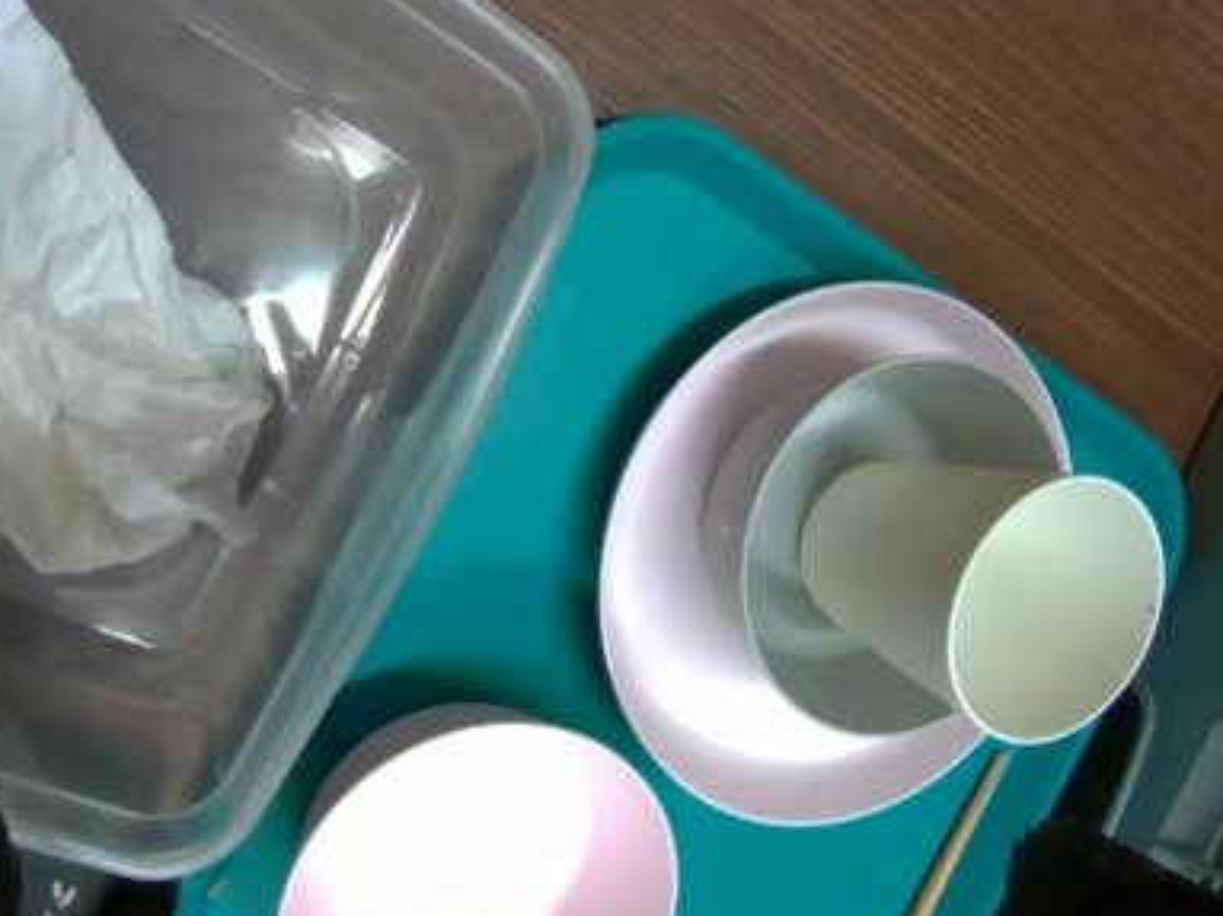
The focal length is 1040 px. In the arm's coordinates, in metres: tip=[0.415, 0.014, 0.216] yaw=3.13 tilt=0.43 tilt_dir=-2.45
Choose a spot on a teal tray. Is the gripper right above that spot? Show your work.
Teal tray: pixel (700, 234)
Where the gripper would land: (262, 475)
Gap right in the image ≈ 0.139 m
Gap up in the image ≈ 0.072 m
Image right, in the arm's axes = (cos(yaw), sin(yaw)) = (cos(3.13), sin(3.13)) = (-1.000, 0.012)
Image up, in the arm's axes = (-sin(yaw), cos(yaw)) = (-0.012, -1.000)
Move = gap right · image right + gap up · image up = 0.139 · (-1.000, 0.012) + 0.072 · (-0.012, -1.000) = (-0.140, -0.070) m
Target = tip + move = (0.415, 0.014) + (-0.140, -0.070) = (0.275, -0.056) m
Length of the move = √((-0.140)² + (-0.070)²) = 0.157 m
Lined up (within 0.02 m)? 0.157 ≥ 0.02, so no
